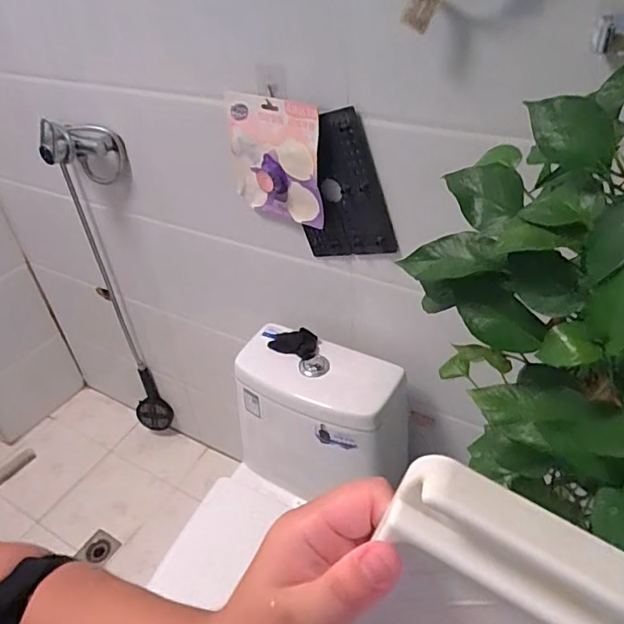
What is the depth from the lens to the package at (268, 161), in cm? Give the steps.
Edge pixels: (225, 94), (323, 227)
Actual size across the line of sight ≈ 30.0 cm
Size in pixels = √((323 − 225)² + (227 − 94)²) = 165 px
Focal length ≈ 520 px
Depth = focal length × actual size / size in pixels = 520 × 30.0 / 165 = 94.5 cm
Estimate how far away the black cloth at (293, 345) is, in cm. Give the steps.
Edge pixels: (272, 336), (318, 350)
Actual size across the line of sight ≈ 10.1 cm
Size in pixels = √((318 − 272)² + (350 − 336)²) = 48 px
Depth = focal length × actual size / size in pixels = 520 × 10.1 / 48 = 109.4 cm
